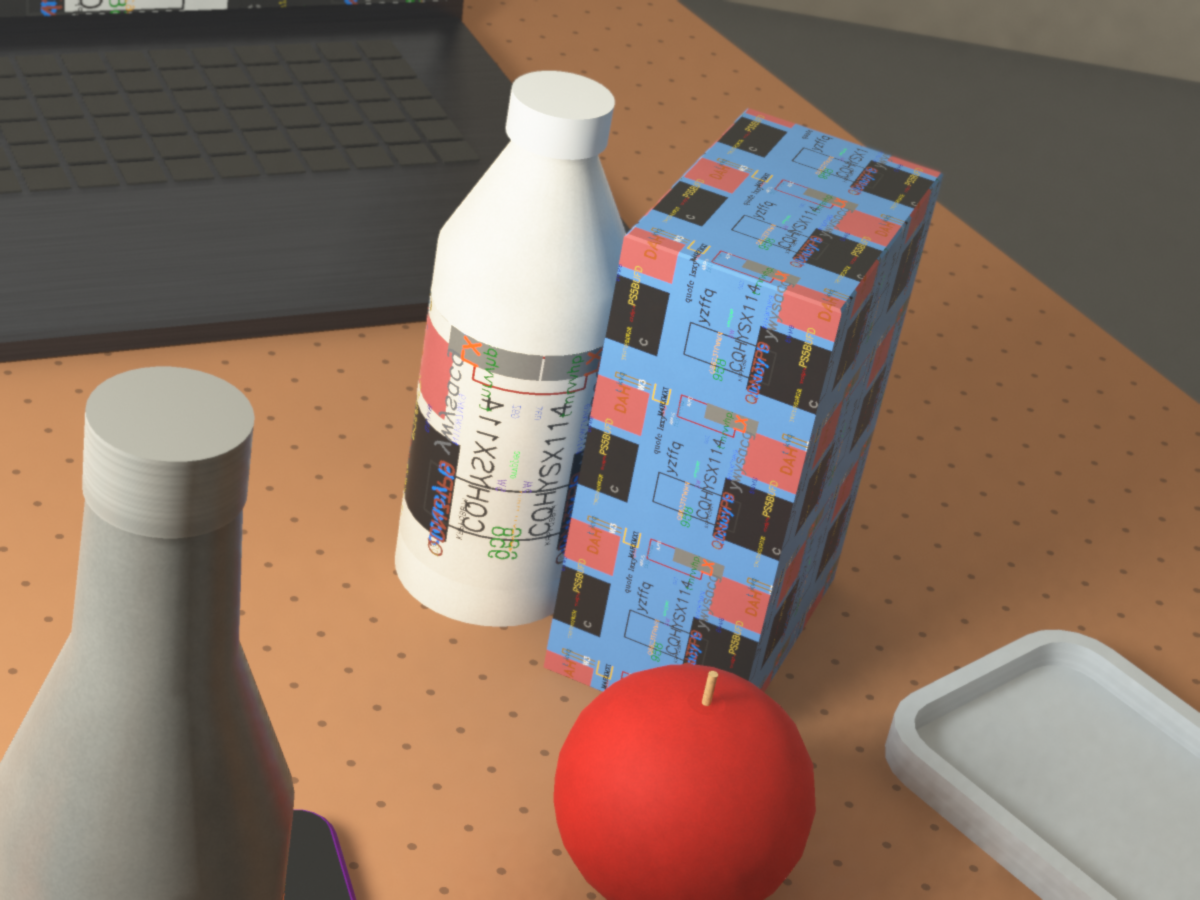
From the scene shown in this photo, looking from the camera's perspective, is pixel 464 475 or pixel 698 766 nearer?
pixel 698 766

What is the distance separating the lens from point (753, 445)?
0.672 m

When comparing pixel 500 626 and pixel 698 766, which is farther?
pixel 500 626

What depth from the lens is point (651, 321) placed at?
66.6 centimetres

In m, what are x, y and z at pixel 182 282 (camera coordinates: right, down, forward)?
(-0.154, -0.062, 0.874)

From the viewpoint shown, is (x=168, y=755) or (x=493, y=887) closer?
(x=168, y=755)

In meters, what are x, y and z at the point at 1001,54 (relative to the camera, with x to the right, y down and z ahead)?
(0.528, -0.520, 3.115)

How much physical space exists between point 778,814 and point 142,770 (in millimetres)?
230

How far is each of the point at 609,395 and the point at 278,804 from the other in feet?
0.780

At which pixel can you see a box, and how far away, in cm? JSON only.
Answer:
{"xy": [737, 403], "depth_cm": 66.8}

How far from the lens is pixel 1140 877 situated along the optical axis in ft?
2.312

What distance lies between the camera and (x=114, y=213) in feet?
2.976

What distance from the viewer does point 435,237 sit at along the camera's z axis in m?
0.931

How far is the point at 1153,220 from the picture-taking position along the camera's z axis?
278.8 centimetres

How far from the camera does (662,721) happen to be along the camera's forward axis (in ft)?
2.077

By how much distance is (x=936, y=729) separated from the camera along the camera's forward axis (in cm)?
74.6

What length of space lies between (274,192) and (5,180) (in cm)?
10.3

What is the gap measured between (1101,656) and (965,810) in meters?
0.094
